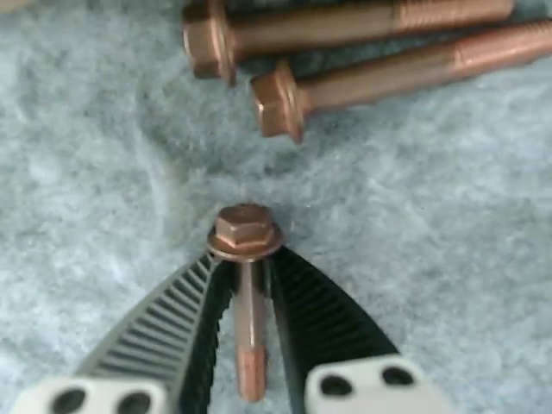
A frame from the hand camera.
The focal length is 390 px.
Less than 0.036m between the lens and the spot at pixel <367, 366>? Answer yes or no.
no

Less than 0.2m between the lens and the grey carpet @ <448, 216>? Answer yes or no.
yes

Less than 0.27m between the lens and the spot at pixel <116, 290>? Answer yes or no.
yes

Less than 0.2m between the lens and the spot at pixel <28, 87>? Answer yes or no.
yes

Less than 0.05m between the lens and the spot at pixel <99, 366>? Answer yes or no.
no

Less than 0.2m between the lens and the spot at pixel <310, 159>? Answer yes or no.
yes

